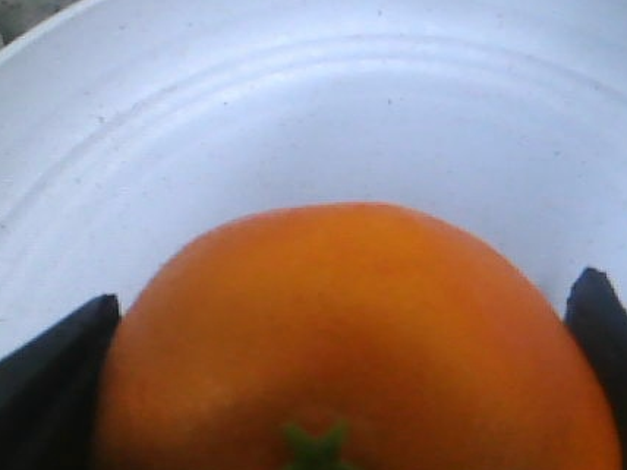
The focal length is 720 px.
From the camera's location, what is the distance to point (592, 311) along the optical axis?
0.10m

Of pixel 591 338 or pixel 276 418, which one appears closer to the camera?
pixel 276 418

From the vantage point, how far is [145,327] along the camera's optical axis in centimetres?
9.4

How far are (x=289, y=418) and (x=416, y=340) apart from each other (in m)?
0.02

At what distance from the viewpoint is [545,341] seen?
9.0cm

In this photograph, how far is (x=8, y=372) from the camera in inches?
3.32

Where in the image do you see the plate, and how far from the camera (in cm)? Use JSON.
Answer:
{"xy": [380, 71], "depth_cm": 17.6}

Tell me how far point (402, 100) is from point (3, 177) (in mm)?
93

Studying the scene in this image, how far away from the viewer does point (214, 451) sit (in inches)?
3.19

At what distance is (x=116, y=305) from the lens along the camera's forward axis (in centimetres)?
10.4

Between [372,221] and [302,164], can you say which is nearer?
[372,221]

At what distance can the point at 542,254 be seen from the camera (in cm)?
15.7

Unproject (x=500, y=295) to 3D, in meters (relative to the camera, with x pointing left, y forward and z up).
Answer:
(-0.024, 0.091, -0.008)

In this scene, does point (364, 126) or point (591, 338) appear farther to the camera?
point (364, 126)

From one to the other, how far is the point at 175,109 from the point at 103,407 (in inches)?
3.78

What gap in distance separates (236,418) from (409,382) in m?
0.02

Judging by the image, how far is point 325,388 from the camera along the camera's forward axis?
8.1cm

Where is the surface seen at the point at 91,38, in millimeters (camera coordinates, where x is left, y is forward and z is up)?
(50, 166, 45)
